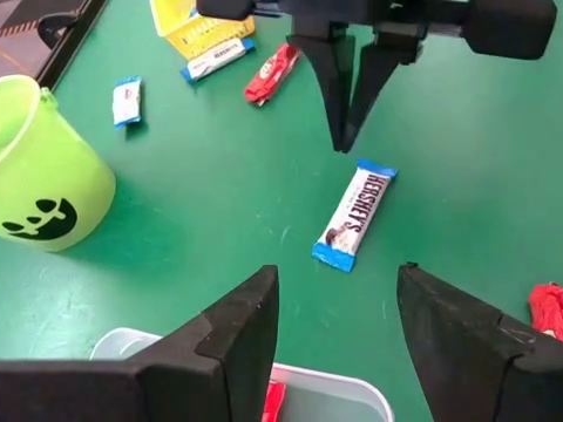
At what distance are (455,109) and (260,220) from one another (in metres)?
0.19

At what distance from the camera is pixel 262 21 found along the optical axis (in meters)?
0.48

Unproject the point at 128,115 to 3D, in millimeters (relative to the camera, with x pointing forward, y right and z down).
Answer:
(456, -178, -112)

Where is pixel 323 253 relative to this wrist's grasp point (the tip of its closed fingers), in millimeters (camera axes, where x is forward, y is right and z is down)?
(181, 15, 13)

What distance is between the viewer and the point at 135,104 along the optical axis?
46.6cm

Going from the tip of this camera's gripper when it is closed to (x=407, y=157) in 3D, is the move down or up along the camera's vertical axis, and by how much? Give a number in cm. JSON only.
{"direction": "up", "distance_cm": 6.5}

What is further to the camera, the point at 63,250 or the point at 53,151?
the point at 63,250

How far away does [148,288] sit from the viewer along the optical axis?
0.34 metres

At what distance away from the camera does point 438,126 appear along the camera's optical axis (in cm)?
31.5

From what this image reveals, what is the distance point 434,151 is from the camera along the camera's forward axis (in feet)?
1.00

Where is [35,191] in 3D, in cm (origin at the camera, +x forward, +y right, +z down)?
(33.4, -20.8, -1.6)

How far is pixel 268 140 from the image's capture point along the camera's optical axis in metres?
0.38

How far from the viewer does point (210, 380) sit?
0.05 m

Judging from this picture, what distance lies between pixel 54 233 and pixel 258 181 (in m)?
0.20

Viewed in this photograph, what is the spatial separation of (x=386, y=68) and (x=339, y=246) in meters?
0.13

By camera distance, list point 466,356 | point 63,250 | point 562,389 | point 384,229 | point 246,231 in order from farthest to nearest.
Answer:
point 63,250
point 246,231
point 384,229
point 466,356
point 562,389

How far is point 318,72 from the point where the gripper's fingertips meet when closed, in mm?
160

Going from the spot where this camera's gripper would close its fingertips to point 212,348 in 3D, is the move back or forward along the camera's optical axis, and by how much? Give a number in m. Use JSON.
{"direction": "back", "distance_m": 0.047}

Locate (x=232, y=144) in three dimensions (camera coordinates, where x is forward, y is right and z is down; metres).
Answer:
(0.390, -0.049, -0.067)

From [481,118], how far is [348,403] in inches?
9.56

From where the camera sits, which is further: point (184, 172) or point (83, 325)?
point (184, 172)

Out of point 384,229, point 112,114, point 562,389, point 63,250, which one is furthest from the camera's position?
point 112,114

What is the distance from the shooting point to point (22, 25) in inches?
127.44

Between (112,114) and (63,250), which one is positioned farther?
(112,114)

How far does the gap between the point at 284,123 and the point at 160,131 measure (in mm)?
155

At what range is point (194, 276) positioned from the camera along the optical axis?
328 millimetres

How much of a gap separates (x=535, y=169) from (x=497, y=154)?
0.03 meters
